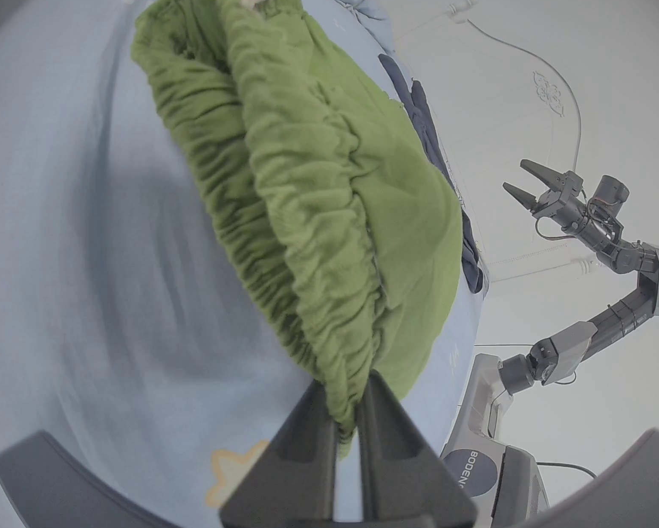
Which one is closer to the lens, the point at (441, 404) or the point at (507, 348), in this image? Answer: point at (441, 404)
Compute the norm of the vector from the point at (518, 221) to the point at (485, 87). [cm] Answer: 60.1
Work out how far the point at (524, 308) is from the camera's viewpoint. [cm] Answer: 53.6
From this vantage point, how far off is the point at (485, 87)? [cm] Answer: 64.4
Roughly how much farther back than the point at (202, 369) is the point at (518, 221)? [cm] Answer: 60.2
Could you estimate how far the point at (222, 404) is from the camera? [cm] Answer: 6.8
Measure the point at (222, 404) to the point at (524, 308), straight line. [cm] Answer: 80.6
